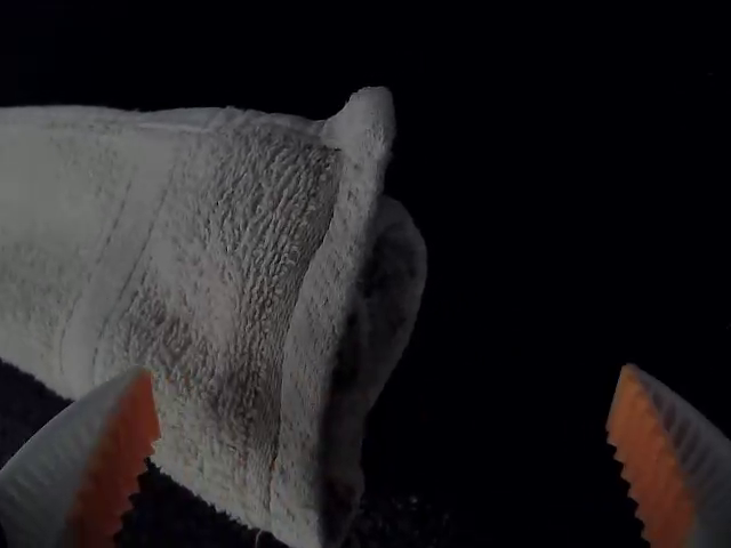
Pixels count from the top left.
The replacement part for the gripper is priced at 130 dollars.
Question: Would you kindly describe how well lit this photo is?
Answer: Very dark, dimly lit

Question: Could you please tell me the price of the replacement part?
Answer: 130 dollars

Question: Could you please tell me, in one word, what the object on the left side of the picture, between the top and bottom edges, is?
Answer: Towel

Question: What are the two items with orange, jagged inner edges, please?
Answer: The gripper's fingers

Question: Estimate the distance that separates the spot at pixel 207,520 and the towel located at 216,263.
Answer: 8.9 cm

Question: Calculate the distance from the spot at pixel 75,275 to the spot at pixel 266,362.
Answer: 7.6 cm

